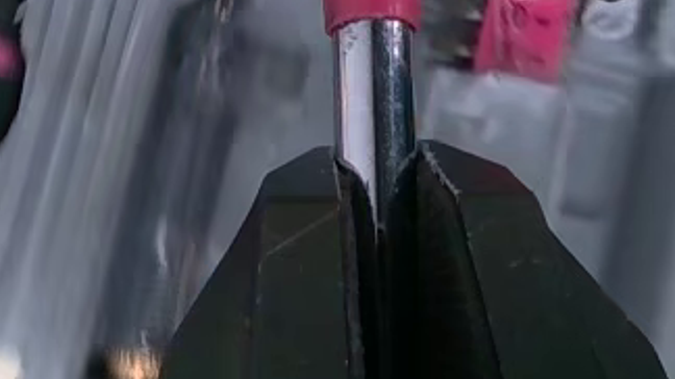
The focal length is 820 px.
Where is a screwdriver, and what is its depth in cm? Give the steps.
Pixel: (186, 142)
Opposite edges: (143, 140), (225, 157)
Apparent span = √((225 - 143)² + (157 - 140)²) = 84 px
Physical span ≈ 1.6 cm
Depth = focal length · physical span / apparent span = 820 · 1.6 / 84 = 15.6 cm
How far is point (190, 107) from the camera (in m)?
0.155
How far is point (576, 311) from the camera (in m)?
0.065
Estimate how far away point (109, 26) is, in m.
0.149
